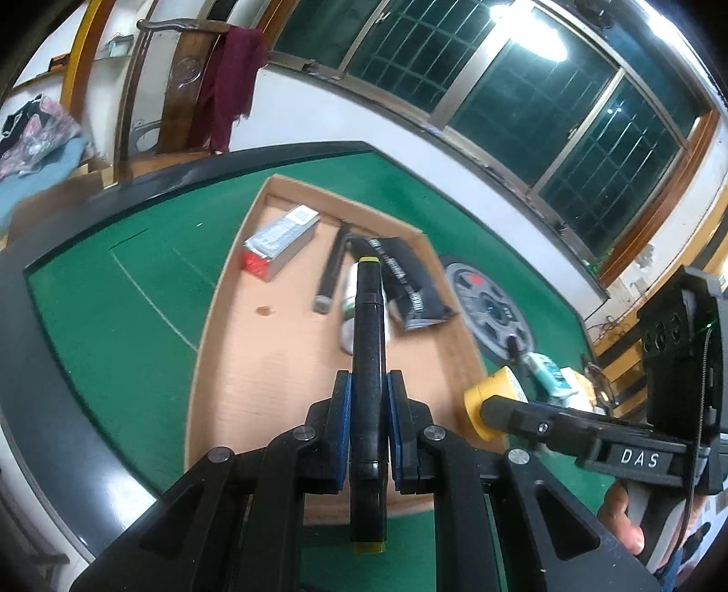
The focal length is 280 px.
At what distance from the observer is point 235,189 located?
0.268 meters

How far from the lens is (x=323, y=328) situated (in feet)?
0.671

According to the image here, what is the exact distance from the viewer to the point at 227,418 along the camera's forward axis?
13.0 centimetres

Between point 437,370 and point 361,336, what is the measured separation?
137 mm

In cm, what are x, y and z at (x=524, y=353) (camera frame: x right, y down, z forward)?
(22.4, 6.4, 34.5)

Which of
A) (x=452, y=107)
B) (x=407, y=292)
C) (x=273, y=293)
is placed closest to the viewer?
(x=273, y=293)

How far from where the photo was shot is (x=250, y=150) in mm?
339

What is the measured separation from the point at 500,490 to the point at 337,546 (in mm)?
108

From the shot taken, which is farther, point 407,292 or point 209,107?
point 209,107

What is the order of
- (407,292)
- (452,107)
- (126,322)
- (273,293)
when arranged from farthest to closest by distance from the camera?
(452,107)
(407,292)
(273,293)
(126,322)

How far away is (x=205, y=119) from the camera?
2.230 ft

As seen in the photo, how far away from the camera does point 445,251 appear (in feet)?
1.392

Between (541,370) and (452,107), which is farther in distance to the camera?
(452,107)

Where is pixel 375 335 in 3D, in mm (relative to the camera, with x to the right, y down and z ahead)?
(4, 12, 123)

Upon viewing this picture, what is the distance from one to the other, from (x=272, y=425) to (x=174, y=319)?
0.092 m

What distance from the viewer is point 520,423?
0.116 metres

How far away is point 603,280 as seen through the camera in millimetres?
1126

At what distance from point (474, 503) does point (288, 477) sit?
4.4cm

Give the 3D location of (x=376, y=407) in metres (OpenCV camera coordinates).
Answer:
(0.004, 0.038, 0.101)

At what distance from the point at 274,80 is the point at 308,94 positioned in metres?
0.262

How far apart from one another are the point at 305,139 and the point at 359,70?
0.538 m

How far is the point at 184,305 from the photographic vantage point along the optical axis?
0.159 meters

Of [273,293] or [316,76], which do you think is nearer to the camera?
[273,293]
